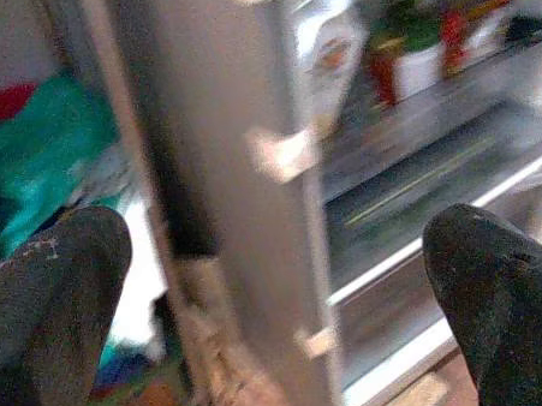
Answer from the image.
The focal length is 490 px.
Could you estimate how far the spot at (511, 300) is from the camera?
Approximately 7.3 centimeters.
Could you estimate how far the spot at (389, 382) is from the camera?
Approximately 76.2 centimeters.
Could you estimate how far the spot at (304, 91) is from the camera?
Approximately 37.0 centimeters.
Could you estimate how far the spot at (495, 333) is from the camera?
Approximately 7.7 centimeters.
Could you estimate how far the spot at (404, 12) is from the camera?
Approximately 63.9 centimeters.
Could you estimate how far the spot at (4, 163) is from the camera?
Approximately 56.1 centimeters.
